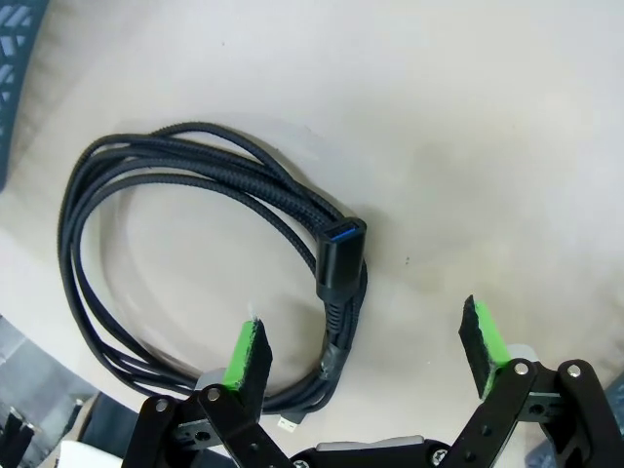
How far back from the lens is the black plug seen at (341, 239)? Measure in m. Answer in JSON.
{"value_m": 0.124}
how wide would u say the black plug seen at (341, 239) is
Measure in m. Answer in JSON.
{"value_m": 0.017}
